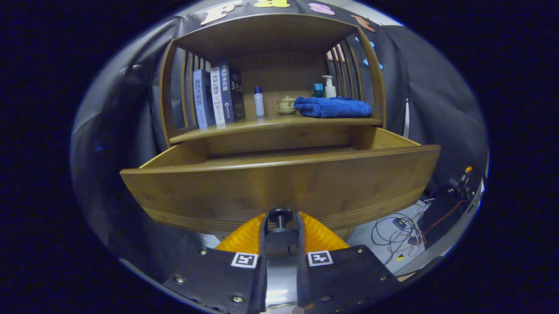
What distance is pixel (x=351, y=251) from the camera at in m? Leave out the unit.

0.06

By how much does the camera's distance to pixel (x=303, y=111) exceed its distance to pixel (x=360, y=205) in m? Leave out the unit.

0.22

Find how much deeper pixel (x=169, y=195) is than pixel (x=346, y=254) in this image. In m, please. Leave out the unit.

0.07

